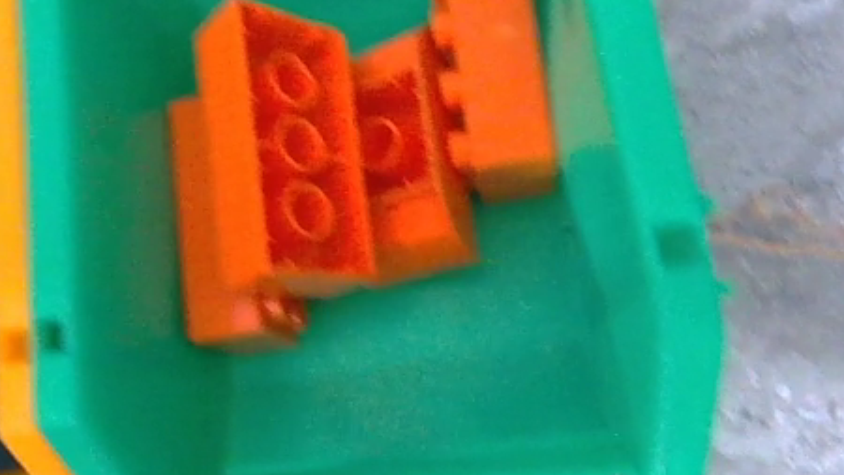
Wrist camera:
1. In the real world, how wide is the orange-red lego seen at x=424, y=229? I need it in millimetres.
20 mm.
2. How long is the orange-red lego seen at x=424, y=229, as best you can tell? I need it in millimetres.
59 mm.
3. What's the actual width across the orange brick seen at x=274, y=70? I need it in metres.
0.035 m.
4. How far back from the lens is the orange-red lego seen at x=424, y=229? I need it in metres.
0.174 m.
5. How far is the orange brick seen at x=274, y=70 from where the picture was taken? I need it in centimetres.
17.0 cm.
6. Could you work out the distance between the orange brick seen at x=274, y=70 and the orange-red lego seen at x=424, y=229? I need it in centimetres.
5.1 cm.
